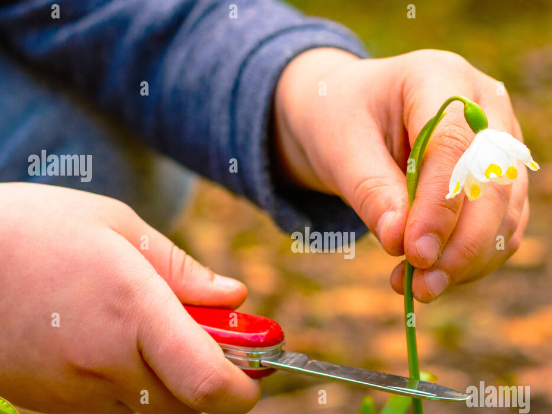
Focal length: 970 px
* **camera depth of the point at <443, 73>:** 39 centimeters
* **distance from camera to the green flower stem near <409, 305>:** 36 centimeters
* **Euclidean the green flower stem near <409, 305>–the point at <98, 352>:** 12 centimeters
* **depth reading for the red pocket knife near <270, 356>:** 37 centimeters
